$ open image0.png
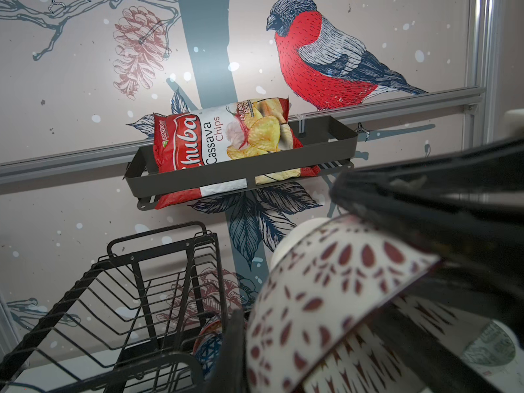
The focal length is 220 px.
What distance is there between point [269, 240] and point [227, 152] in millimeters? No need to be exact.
281
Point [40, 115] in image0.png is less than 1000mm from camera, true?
Yes.
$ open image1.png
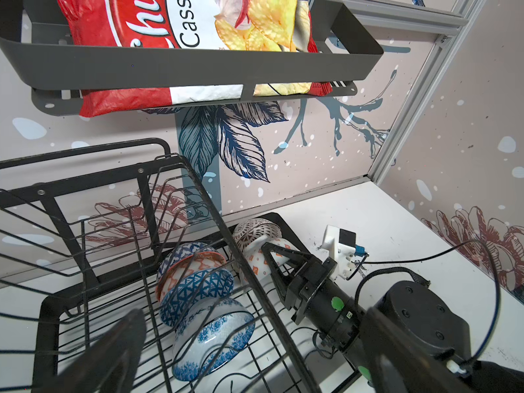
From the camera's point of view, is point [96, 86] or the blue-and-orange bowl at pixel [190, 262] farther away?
blue-and-orange bowl at pixel [190, 262]
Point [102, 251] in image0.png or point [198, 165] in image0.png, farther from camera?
point [102, 251] in image0.png
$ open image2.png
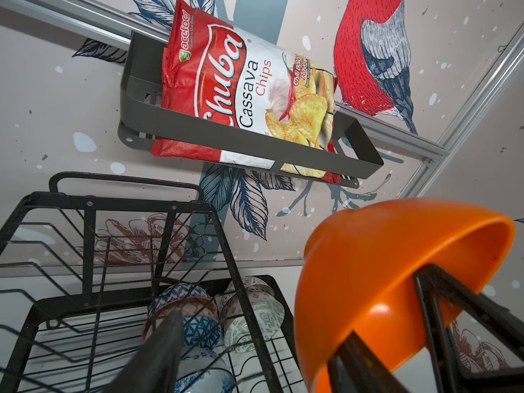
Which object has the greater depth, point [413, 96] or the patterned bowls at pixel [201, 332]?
point [413, 96]
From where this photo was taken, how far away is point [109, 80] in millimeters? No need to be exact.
320
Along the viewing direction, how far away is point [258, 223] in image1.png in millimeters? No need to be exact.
400
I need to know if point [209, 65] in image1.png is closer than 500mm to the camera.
Yes.
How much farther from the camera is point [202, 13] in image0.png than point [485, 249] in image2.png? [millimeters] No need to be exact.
337
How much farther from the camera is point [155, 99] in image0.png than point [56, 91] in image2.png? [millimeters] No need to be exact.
169
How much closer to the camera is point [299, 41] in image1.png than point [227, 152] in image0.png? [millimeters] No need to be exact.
126
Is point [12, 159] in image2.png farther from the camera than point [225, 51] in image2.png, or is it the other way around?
point [12, 159] in image2.png
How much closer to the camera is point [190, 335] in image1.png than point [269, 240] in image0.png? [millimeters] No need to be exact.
325
